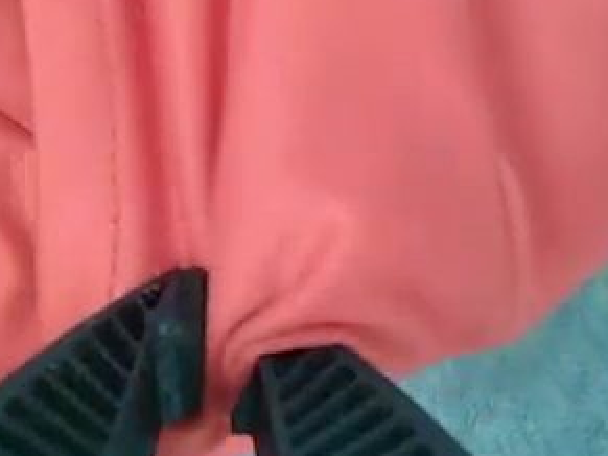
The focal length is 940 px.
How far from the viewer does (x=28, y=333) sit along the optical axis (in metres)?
0.19

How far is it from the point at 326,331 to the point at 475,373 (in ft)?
0.46

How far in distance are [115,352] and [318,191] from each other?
0.04 m

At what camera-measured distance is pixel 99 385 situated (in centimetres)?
11.0

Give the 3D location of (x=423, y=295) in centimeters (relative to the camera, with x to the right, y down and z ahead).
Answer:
(1.7, 1.0, 13.8)

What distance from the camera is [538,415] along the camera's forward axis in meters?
0.26

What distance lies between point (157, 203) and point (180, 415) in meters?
0.04

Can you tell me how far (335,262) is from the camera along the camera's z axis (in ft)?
0.42

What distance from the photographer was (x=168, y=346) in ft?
0.40

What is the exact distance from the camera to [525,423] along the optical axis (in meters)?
0.26

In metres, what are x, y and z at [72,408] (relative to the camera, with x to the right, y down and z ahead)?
(-0.026, 0.020, 0.105)

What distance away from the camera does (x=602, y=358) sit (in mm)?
263

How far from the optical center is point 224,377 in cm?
12.7

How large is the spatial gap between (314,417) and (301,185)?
3.8cm

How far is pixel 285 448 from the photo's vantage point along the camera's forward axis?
104 mm

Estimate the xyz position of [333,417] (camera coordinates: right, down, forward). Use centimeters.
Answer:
(0.3, 2.1, 11.0)
